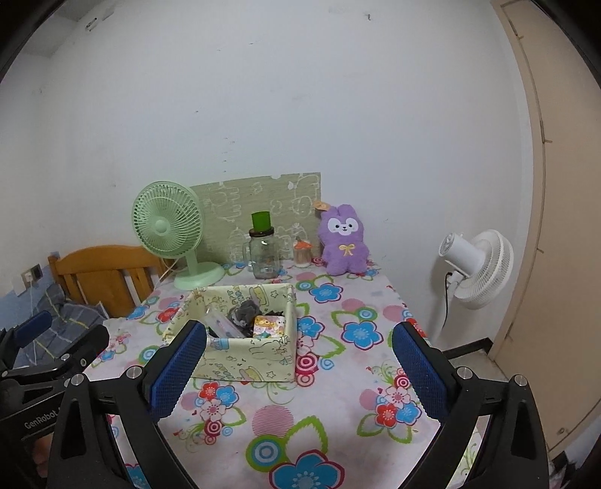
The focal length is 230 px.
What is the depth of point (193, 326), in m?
0.10
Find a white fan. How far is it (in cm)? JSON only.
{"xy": [483, 263], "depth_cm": 58.5}
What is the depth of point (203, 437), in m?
0.23
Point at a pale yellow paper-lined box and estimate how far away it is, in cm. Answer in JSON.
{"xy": [228, 359], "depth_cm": 30.3}
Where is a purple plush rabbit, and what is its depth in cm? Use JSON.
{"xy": [341, 228], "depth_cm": 66.4}
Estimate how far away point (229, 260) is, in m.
0.80
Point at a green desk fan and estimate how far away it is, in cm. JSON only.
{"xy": [168, 219], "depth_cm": 50.9}
